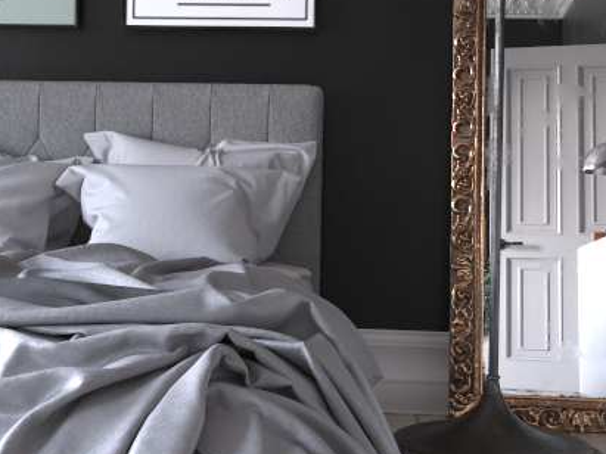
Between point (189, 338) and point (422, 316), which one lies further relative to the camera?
point (422, 316)

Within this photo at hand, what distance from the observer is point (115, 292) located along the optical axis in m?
3.30

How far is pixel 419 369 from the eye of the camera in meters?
5.31

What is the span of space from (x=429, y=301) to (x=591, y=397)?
0.71 meters

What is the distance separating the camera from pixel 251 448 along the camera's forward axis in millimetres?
2607

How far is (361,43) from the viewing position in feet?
17.1

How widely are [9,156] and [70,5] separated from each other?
2.24 feet

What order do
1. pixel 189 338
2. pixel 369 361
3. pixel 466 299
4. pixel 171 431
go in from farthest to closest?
pixel 466 299 → pixel 369 361 → pixel 189 338 → pixel 171 431

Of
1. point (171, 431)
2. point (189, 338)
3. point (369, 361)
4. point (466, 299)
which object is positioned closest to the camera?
point (171, 431)

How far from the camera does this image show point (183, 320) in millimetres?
2984

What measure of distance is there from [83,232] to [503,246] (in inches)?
64.6

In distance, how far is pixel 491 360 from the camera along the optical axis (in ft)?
15.2

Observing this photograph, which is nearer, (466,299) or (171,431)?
(171,431)

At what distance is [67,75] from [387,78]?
4.28ft

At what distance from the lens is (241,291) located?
3.82 metres

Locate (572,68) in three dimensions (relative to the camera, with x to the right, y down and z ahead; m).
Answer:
(1.04, -0.62, 5.11)

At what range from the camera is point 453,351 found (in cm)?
510

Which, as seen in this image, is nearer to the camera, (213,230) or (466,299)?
(213,230)

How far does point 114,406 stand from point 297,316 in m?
0.62

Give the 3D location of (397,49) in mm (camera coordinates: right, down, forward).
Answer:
(376, -710, 5223)

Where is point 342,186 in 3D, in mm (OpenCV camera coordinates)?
(158, -165, 5280)

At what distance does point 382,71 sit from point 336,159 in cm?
40

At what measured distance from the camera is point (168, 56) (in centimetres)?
526
